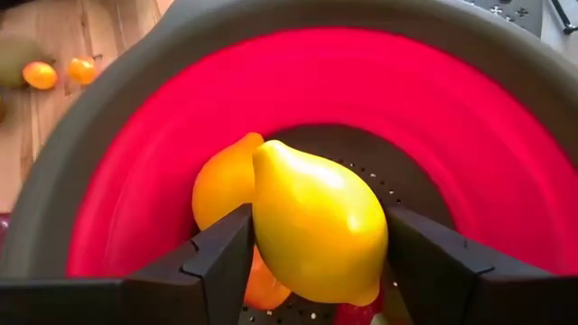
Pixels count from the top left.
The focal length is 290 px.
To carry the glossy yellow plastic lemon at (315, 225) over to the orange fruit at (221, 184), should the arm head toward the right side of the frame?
No.
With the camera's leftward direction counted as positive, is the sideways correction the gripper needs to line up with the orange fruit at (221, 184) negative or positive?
Positive.
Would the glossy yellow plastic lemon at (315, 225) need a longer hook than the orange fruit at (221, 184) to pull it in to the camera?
No.
